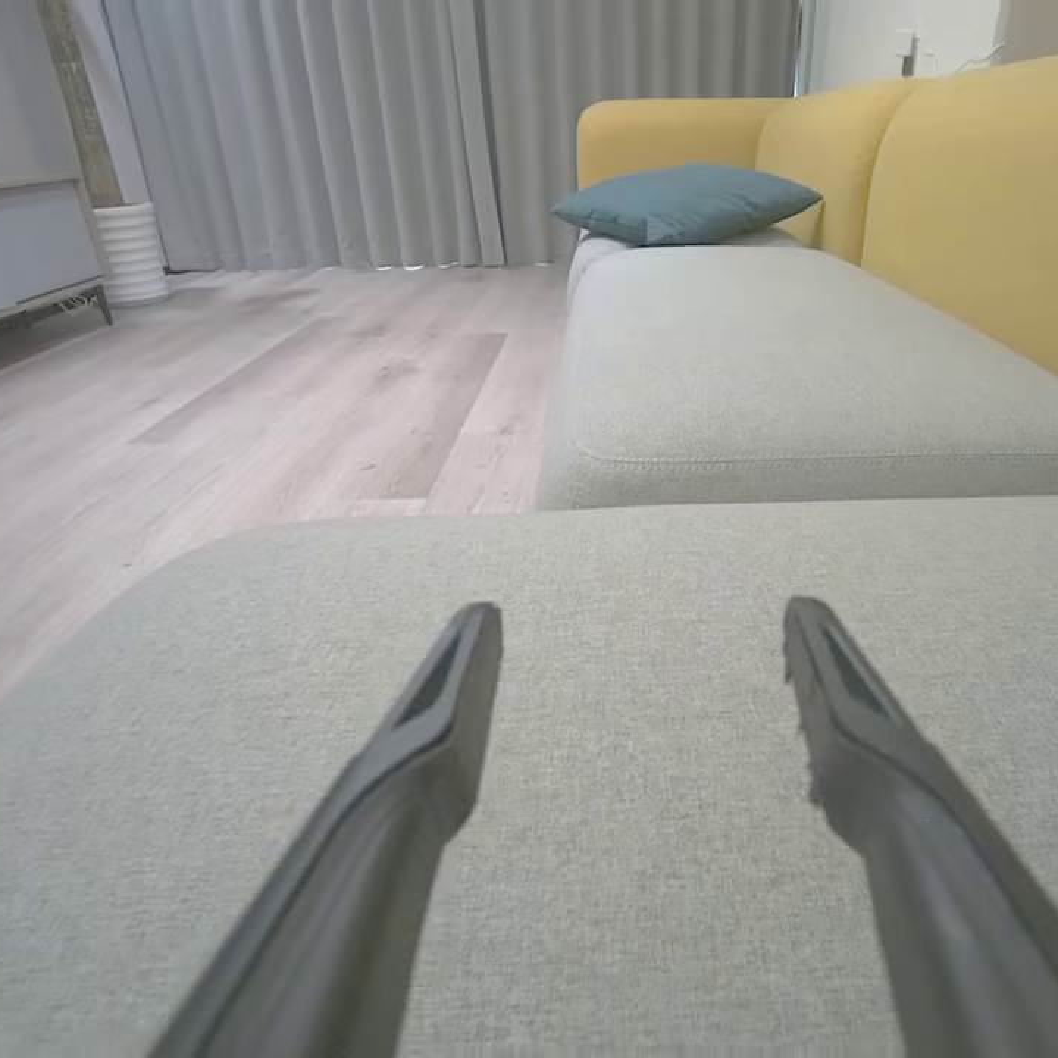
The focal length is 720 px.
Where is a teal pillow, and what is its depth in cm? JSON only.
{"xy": [692, 203], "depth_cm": 156.7}
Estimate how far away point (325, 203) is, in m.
3.384
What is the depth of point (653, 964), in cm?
19.8
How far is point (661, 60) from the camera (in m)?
3.162
